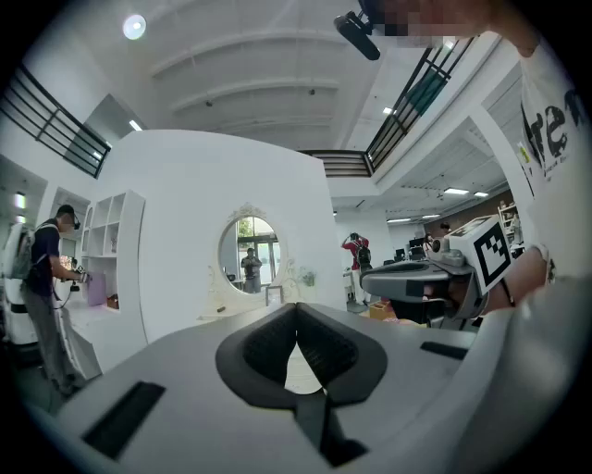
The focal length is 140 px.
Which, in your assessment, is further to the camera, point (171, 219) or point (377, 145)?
point (377, 145)

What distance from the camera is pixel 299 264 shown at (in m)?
1.06

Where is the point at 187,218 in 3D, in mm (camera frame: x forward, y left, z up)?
(1103, 1009, 151)

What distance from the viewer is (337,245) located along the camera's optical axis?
1147 millimetres

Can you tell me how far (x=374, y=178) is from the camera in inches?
126.41

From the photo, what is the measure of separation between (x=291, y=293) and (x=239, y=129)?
5.63m

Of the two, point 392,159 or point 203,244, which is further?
point 392,159

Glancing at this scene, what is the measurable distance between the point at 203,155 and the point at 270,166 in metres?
0.79

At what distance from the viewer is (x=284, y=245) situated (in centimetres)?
107.5

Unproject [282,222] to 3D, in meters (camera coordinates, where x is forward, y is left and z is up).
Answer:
(1.118, 0.109, 0.101)

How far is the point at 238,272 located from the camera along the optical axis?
1046 mm

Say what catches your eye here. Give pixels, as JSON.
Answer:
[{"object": "oval mirror", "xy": [248, 253]}]

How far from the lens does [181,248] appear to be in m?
1.06

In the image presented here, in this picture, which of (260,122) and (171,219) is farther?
(260,122)

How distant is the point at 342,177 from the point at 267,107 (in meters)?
3.33

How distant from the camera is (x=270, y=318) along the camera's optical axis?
3.15 inches

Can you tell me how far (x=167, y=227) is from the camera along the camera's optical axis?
42.45 inches

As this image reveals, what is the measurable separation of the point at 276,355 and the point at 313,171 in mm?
1395
